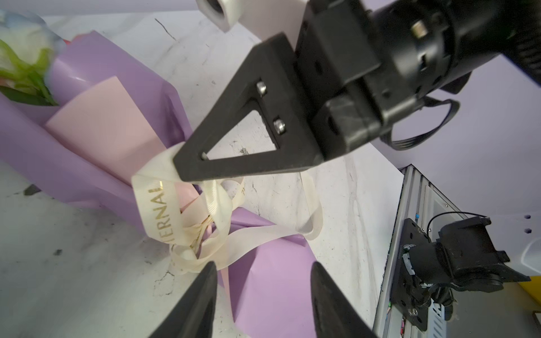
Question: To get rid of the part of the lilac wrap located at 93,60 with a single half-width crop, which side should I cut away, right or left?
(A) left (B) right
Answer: A

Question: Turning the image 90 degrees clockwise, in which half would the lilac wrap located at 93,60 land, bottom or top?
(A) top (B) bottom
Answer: A

